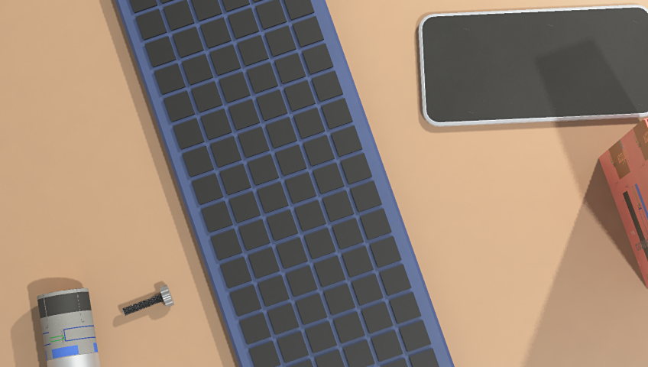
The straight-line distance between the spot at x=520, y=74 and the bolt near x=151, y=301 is 0.9 feet.
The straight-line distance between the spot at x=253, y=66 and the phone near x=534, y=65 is 0.6 feet.
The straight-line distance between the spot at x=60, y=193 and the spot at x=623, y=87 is 1.2 feet.
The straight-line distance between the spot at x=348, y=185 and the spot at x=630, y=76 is 0.6 feet.
